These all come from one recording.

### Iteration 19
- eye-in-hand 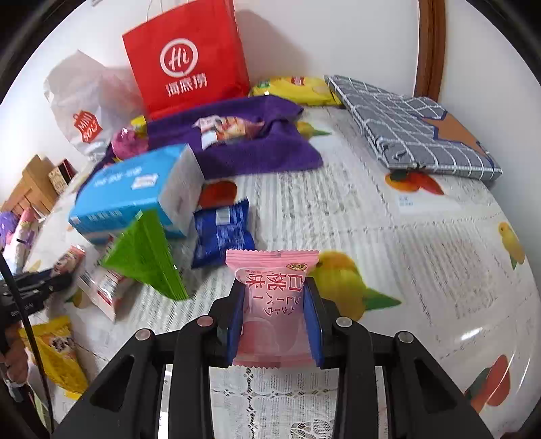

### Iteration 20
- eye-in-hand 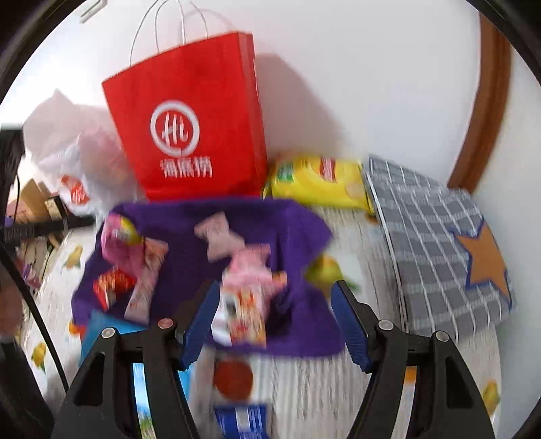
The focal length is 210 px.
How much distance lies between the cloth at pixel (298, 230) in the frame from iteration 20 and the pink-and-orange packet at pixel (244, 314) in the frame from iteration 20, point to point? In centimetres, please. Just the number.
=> 13.6

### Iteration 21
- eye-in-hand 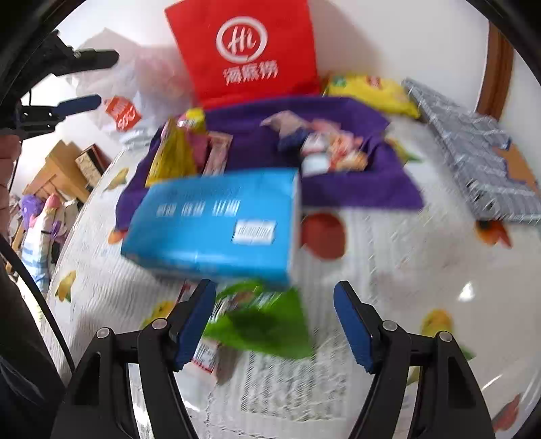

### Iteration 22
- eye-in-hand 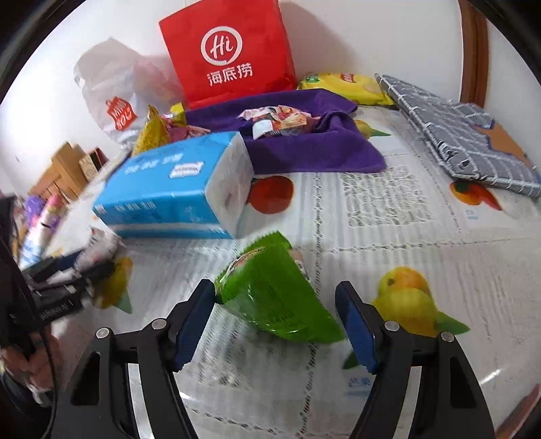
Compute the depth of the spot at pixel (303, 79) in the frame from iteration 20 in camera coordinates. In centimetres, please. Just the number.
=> 27.5
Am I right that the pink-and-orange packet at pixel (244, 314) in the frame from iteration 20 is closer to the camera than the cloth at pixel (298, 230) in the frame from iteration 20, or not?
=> yep
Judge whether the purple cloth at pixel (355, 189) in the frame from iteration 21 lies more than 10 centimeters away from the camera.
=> yep
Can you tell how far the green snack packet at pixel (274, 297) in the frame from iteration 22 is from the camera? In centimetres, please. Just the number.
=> 7.9
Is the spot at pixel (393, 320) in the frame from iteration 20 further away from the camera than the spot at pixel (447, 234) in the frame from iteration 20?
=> nope
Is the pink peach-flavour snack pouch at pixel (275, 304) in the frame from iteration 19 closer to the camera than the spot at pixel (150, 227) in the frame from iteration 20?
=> yep
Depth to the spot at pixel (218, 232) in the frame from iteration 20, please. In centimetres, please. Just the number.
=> 28.5
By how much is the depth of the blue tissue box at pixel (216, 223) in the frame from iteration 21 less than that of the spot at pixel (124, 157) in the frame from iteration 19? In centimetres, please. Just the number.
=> 13.0
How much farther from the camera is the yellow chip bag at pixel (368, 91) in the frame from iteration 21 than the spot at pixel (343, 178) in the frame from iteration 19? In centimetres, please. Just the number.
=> 7.4
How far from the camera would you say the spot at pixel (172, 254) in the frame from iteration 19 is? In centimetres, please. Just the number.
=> 17.1
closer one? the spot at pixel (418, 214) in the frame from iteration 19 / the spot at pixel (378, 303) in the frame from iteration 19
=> spot at pixel (378, 303) in the frame from iteration 19
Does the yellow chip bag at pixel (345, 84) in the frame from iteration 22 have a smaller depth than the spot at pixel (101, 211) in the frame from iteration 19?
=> nope
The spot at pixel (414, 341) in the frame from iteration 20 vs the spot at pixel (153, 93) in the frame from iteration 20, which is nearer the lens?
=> spot at pixel (414, 341) in the frame from iteration 20
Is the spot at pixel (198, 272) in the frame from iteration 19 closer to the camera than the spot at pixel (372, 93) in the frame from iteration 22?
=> yep
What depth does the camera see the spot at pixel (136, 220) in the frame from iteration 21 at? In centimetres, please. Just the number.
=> 16.3
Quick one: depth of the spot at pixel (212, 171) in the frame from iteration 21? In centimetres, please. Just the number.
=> 24.3
